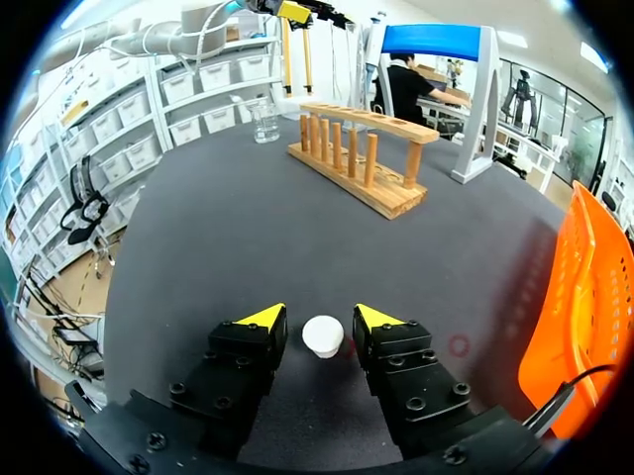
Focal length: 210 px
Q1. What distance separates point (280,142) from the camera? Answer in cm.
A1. About 41.2 cm.

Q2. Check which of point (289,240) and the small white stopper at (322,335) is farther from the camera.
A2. Point (289,240).

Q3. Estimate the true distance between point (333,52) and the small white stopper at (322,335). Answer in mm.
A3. About 2928 mm.

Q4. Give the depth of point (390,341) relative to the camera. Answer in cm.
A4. About 6.8 cm.

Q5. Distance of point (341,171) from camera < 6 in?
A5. No.

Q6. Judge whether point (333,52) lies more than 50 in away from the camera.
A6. Yes.

